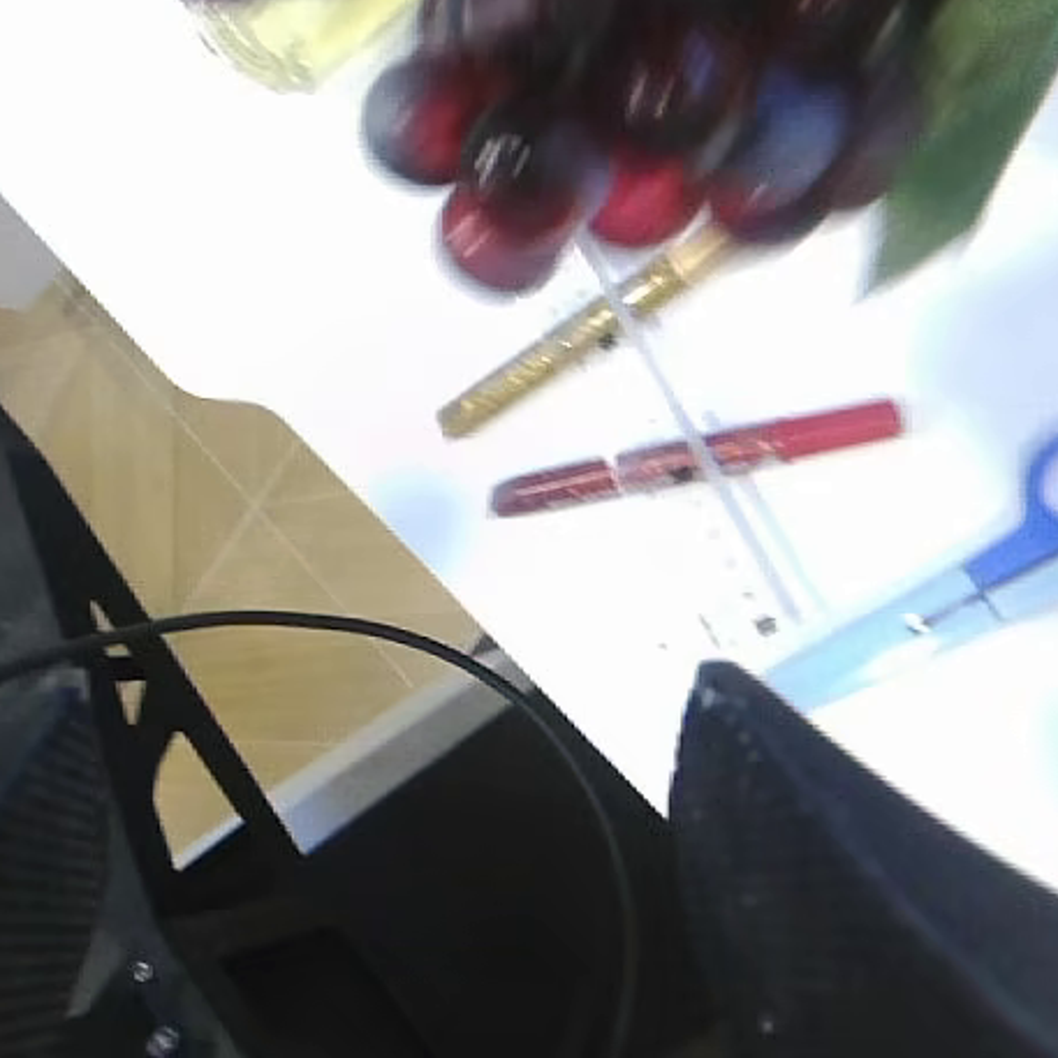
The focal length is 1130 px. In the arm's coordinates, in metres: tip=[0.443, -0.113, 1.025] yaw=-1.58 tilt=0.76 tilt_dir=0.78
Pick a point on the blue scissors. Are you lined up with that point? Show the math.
Blue scissors: at (1047, 566)
Going straight down, the gripper lands at: (850, 602)
Error right in the picture ≈ 0.050 m
Error up in the picture ≈ 0.010 m
Picture right, in the arm's axes = (cos(yaw), sin(yaw)) = (cos(-1.58), sin(-1.58)) = (-0.009, -1.000)
Picture up, in the arm's axes = (-sin(yaw), cos(yaw)) = (1.000, -0.009)
Move = error right * picture right + error up * picture up = 0.050 * (-0.009, -1.000) + 0.010 * (1.000, -0.009) = (0.010, -0.050) m
Goal = tip + move = (0.443, -0.113) + (0.010, -0.050) = (0.453, -0.163) m
Distance to move = sqrt(0.010^2 + (-0.050)^2) = 0.051 m
Lined up (within 0.02 m)? 0.051 >= 0.02, so no
